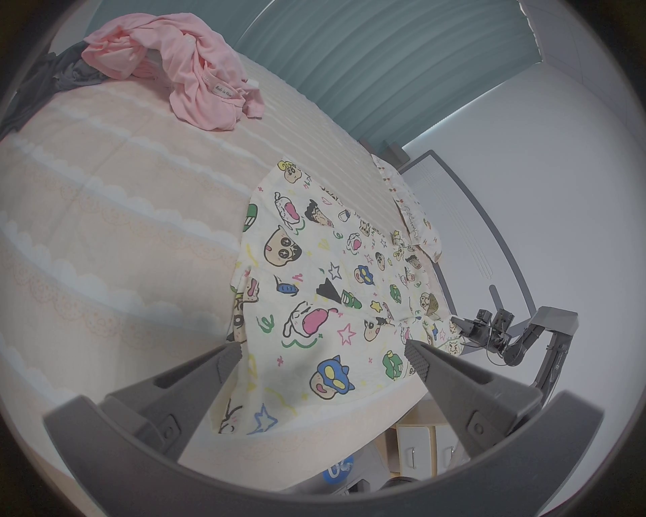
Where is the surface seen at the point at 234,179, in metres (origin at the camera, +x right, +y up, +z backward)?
(-0.108, 0.097, -0.188)

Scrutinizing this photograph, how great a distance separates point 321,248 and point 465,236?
1.13 meters

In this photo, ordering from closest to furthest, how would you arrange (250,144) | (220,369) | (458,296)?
(220,369) < (250,144) < (458,296)

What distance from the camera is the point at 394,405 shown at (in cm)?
20.7

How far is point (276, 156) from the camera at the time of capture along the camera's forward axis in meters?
0.28

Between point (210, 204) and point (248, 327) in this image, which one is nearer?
point (248, 327)

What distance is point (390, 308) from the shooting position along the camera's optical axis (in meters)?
0.32

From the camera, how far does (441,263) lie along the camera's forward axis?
981mm

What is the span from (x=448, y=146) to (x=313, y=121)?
1.28m

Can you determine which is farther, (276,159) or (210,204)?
(276,159)

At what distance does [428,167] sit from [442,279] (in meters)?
0.91

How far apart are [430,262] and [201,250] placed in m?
1.09

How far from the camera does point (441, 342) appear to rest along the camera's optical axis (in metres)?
0.33

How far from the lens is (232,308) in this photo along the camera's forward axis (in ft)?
0.42

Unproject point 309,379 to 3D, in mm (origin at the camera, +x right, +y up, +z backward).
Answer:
(-11, -104, -132)

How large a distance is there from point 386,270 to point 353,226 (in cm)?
13.0

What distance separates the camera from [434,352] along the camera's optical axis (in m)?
0.07

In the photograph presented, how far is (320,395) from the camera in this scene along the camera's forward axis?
0.13 metres

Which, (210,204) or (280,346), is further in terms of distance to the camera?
(210,204)

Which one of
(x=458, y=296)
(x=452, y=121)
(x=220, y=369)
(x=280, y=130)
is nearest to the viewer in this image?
(x=220, y=369)

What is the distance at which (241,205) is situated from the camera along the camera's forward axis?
180 millimetres

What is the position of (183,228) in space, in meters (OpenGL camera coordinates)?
(-0.120, 0.026, -0.125)

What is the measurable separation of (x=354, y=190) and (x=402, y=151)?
138.2 centimetres
